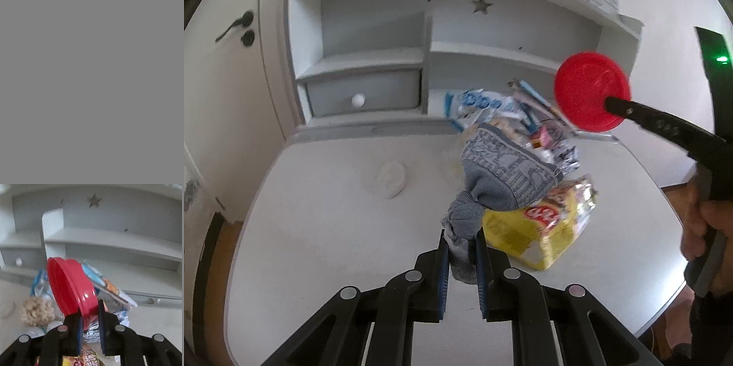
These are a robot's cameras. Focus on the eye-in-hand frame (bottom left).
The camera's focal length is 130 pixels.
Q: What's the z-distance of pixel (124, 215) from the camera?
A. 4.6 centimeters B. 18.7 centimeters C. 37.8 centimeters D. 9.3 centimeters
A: C
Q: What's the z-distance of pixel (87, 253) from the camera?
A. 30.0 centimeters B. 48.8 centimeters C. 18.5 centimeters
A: B
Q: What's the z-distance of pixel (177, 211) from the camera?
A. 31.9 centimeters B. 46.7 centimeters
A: A
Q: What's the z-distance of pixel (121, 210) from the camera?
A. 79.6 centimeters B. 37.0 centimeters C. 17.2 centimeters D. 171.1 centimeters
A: B
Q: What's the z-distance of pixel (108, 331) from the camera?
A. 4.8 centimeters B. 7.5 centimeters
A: B
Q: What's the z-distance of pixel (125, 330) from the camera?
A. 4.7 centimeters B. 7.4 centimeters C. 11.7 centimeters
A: B
